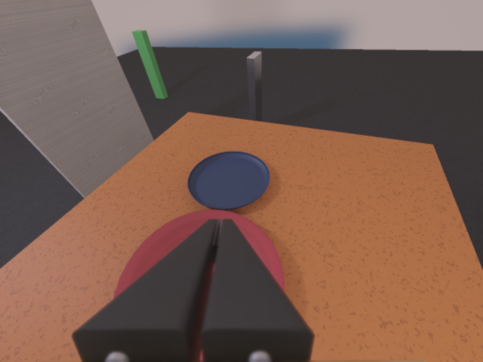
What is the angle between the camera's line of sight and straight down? around 45 degrees
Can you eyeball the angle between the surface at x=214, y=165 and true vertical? around 89 degrees
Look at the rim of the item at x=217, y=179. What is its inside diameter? around 16.0 centimetres
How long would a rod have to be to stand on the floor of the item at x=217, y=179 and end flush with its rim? around 1.1 centimetres
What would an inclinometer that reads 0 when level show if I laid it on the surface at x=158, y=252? around 17 degrees
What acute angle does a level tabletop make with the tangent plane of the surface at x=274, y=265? around 15 degrees
